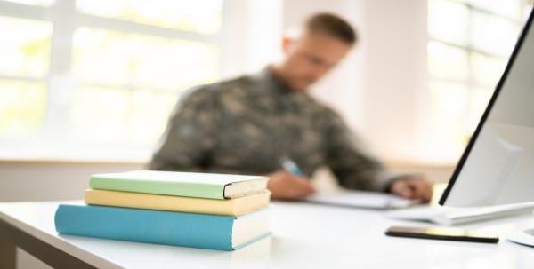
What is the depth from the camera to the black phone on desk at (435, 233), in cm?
76.2
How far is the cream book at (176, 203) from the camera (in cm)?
63.3
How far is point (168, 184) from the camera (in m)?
0.645
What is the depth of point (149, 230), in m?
0.634
